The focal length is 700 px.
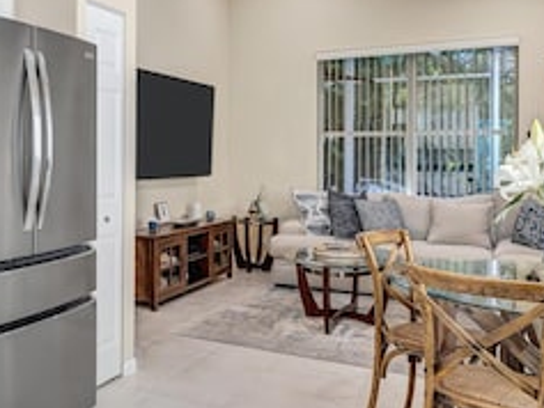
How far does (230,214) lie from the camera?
7.82m

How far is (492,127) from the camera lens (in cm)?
740

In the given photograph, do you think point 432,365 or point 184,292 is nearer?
point 432,365

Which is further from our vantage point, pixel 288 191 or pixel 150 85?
pixel 288 191

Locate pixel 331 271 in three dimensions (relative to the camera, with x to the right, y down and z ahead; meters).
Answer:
(0.41, 0.51, 5.72)

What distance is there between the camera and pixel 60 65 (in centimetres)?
289

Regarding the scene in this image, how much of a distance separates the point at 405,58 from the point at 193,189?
2.56 m

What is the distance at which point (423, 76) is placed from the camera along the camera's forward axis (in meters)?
7.57

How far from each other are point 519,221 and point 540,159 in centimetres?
374

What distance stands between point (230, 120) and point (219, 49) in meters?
0.82

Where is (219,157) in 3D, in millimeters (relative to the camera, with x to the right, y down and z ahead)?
(-601, -513, 7591)

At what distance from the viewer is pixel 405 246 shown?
3.91 metres

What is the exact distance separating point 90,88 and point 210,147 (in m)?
3.96

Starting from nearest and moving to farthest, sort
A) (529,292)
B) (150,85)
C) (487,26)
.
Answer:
(529,292) < (150,85) < (487,26)

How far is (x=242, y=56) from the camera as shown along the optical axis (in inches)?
307

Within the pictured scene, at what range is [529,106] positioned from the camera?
23.6 feet

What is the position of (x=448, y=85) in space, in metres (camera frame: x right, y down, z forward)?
(1.66, -1.19, 7.51)

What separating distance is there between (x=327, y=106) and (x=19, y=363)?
18.2ft

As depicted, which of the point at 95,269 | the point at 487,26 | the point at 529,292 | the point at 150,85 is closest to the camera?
the point at 529,292

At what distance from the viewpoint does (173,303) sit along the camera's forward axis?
579cm

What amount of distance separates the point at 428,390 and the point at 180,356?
2.09 meters

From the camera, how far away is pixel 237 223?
24.9 feet

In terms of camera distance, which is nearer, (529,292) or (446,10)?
(529,292)
